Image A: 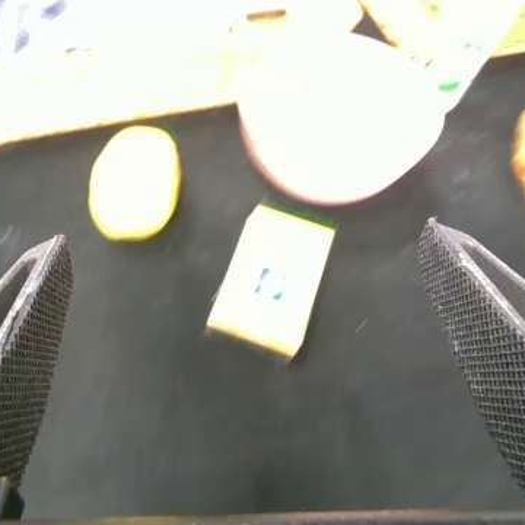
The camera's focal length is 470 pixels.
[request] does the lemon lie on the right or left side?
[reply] Left.
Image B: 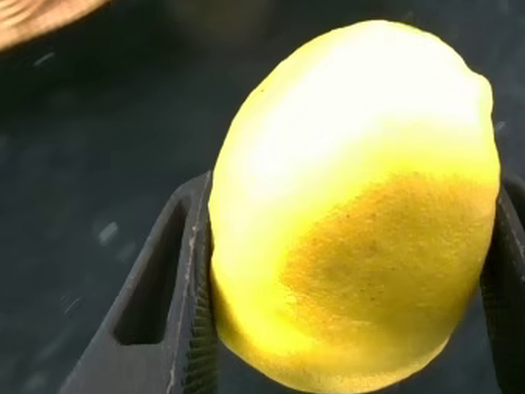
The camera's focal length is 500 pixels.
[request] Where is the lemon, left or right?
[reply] Right.
